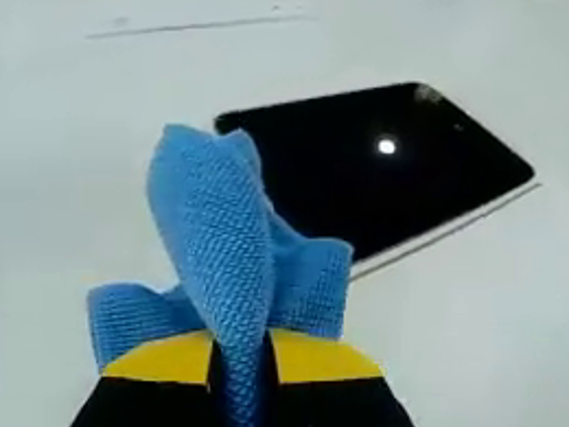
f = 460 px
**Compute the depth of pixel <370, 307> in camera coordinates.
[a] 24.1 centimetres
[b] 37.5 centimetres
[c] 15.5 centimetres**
a

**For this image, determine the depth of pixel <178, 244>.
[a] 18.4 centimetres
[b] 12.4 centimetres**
b

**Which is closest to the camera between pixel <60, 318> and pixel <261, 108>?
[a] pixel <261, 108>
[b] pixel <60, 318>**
b

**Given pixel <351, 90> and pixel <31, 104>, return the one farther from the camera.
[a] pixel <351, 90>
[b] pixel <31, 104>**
a

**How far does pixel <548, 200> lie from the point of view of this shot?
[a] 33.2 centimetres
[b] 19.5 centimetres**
a

